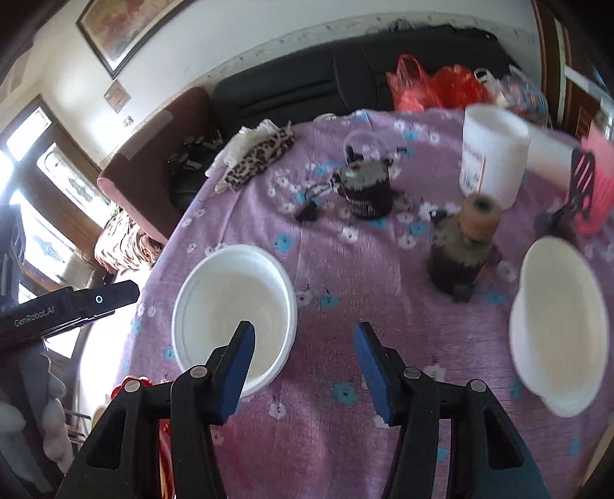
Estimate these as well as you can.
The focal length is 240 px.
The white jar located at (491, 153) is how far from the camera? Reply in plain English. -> Estimated at 6.4 inches.
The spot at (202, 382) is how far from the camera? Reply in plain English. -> Estimated at 2.7 inches.
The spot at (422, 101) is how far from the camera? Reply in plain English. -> Estimated at 25.8 inches.
